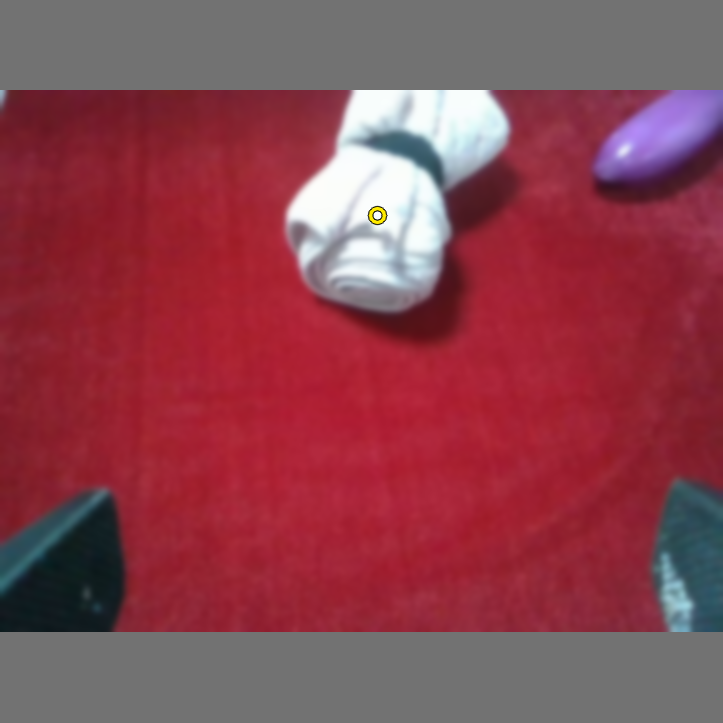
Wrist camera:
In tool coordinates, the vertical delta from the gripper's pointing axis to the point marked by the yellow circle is 7 mm up.
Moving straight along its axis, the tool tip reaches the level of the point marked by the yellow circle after 258 mm.
